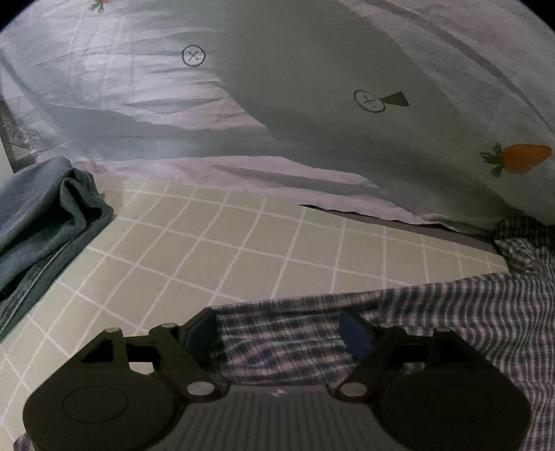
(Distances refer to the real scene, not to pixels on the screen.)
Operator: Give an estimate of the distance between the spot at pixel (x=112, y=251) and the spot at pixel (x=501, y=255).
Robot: 19.3 inches.
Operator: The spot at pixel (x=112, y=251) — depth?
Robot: 9.2 inches.
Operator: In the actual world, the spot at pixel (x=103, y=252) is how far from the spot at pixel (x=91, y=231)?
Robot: 1.6 inches.
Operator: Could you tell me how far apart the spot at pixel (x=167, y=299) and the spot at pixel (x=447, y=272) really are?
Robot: 11.4 inches.
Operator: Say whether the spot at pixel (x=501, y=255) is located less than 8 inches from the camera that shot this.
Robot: No.
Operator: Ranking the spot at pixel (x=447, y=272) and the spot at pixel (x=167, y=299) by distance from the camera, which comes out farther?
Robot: The spot at pixel (x=447, y=272).
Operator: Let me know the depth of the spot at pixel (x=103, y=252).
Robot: 9.0 inches.
